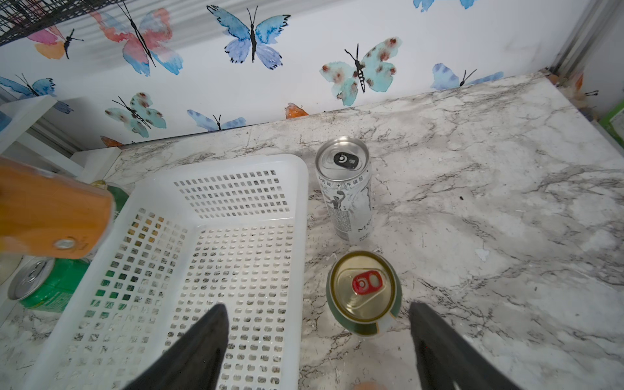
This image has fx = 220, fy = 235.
| lens-to-point at <357, 66> distance | 42.2 centimeters |
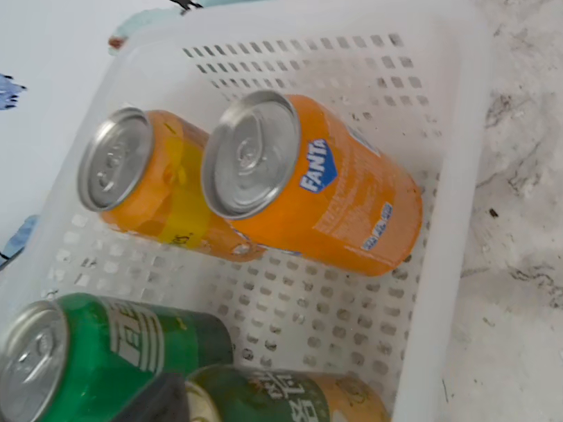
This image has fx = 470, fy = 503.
| lens-to-point at <274, 35> distance | 25.4 centimeters |
